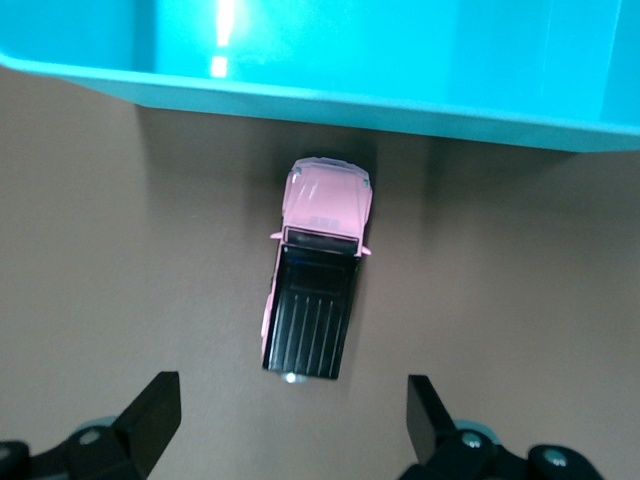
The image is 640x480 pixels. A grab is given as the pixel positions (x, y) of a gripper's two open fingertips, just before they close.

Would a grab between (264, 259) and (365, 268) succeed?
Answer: Yes

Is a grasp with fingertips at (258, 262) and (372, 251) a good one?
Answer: Yes

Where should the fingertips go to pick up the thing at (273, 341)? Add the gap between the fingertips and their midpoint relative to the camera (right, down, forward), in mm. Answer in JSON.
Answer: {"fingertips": [[260, 253], [369, 272]], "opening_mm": 71, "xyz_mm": [-4, 14, 248]}

